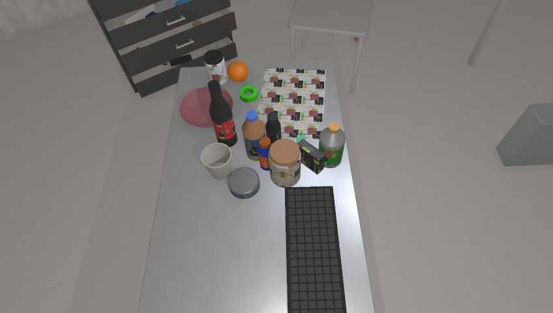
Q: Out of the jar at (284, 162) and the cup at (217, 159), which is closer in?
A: the jar
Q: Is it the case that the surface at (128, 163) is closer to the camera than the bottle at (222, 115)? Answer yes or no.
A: no
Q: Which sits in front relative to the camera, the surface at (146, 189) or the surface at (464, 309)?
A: the surface at (464, 309)
